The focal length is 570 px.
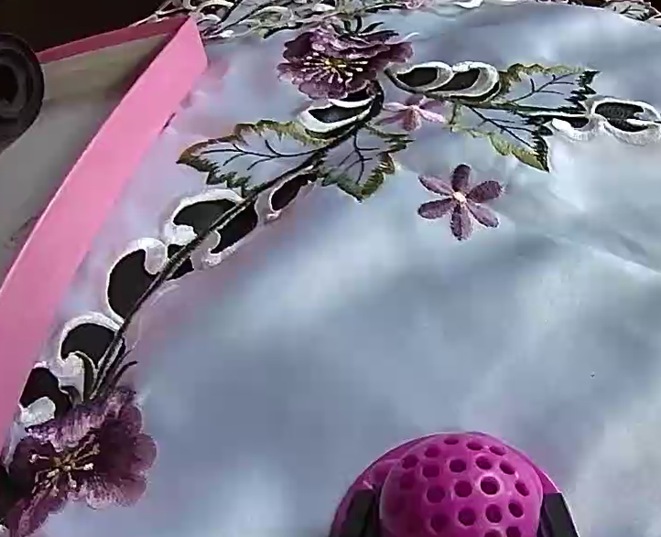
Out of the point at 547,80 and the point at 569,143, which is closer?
the point at 569,143

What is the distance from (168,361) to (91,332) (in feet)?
0.135

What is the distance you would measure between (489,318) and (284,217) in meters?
0.077

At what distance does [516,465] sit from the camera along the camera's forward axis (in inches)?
3.76

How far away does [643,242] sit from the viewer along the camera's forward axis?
0.165 meters

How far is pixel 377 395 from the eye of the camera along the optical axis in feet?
0.470

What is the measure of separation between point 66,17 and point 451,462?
0.496 m

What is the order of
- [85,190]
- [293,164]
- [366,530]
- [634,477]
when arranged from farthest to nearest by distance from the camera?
[293,164] → [85,190] → [634,477] → [366,530]

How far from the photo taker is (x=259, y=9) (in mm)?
315

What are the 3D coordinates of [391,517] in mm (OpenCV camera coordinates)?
(10, 45, 95)

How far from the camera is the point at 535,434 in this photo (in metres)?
0.130

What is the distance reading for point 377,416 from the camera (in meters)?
0.140

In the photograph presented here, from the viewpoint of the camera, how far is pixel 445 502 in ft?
0.298

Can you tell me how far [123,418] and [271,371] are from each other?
0.046m

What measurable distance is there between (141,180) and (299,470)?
141mm

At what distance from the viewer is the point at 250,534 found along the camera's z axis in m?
0.123

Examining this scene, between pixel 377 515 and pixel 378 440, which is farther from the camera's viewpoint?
pixel 378 440

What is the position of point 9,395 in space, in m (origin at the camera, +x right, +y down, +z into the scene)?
(-0.102, 0.034, 0.152)

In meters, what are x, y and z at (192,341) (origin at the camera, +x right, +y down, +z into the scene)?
(-0.041, 0.020, 0.162)

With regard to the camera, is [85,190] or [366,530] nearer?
[366,530]

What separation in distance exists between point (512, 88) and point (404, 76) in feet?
0.159

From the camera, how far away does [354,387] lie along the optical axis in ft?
0.477

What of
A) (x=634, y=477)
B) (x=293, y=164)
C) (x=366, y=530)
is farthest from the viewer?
(x=293, y=164)
